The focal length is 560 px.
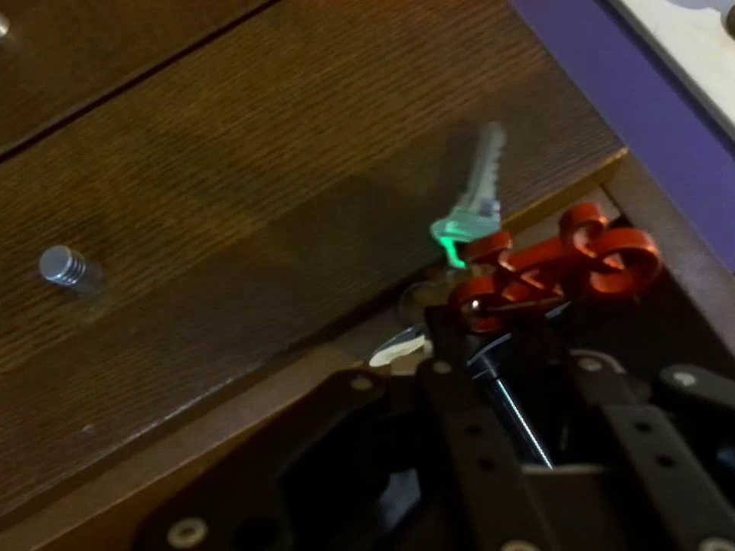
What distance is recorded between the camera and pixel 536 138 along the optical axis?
17.9 centimetres

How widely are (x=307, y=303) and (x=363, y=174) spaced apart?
46 mm

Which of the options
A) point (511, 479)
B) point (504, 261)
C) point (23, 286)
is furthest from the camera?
point (23, 286)

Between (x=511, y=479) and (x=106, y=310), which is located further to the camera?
(x=106, y=310)

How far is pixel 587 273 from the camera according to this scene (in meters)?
0.14

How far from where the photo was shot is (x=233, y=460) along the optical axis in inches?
3.85

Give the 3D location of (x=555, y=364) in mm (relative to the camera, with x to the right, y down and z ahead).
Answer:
(45, 21, 133)

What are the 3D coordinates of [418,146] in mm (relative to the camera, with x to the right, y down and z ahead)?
(17, -43, 185)

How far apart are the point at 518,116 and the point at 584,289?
71 millimetres

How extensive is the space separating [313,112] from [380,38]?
0.04 m

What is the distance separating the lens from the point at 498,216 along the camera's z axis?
16.7 cm

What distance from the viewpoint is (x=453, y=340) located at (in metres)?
0.14

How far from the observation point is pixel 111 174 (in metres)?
0.20

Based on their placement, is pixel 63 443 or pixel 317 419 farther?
pixel 63 443

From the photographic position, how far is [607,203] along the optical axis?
18.3cm

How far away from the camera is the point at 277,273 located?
0.603 feet

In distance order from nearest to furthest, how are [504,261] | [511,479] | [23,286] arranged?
[511,479]
[504,261]
[23,286]

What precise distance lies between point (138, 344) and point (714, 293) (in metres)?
0.18

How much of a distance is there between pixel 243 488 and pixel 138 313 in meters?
0.12

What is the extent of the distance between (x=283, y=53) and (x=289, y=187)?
0.170 feet

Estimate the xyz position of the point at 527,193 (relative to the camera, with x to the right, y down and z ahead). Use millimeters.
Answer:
(50, -26, 175)

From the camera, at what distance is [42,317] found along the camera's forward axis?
19.4 cm
